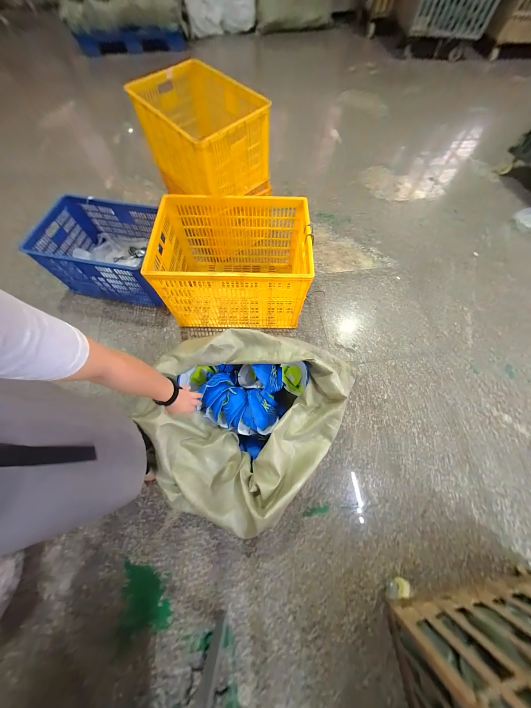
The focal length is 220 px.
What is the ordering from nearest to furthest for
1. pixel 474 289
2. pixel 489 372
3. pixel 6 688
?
pixel 6 688 → pixel 489 372 → pixel 474 289

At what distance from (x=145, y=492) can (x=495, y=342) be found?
1.920 m

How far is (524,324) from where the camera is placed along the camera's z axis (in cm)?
130.5

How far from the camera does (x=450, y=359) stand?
1.193m

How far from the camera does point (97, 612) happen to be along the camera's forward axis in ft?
2.583

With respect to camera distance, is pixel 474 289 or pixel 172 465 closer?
pixel 172 465

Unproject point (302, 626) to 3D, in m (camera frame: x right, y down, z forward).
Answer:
(0.130, 0.957, 0.786)

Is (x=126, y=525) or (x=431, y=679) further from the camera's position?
(x=126, y=525)

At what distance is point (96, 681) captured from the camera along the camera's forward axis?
0.717 metres

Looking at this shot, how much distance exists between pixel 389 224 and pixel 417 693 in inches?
83.01

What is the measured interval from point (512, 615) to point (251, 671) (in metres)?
0.807

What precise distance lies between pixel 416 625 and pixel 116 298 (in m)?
1.794

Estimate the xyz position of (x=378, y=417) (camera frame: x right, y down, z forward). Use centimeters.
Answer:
(54.0, 30.2, 106.7)

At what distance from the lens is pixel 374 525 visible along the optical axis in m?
0.909

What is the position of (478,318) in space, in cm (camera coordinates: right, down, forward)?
(123.7, -20.7, 130.3)

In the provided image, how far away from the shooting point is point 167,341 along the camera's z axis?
119.4 centimetres

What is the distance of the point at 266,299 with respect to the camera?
3.305ft

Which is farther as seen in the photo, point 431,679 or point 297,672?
point 297,672

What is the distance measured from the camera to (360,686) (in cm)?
74.8

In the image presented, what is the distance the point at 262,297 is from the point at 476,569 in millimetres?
1384

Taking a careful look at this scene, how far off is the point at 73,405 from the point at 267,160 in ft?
4.366

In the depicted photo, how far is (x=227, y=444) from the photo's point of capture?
34.84 inches

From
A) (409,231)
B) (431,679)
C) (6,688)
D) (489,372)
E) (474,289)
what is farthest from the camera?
(409,231)
